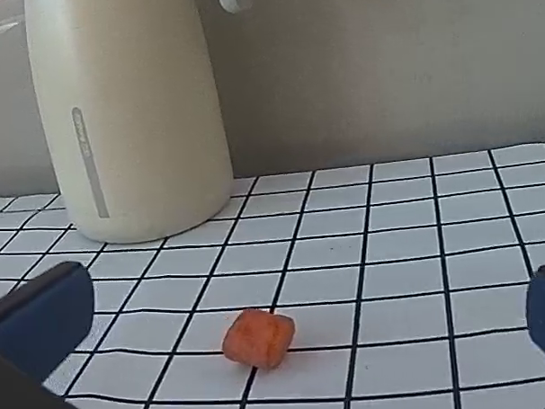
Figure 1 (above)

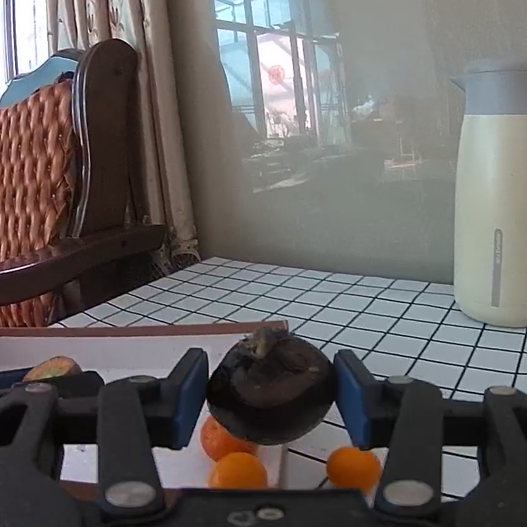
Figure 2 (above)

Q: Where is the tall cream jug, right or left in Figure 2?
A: right
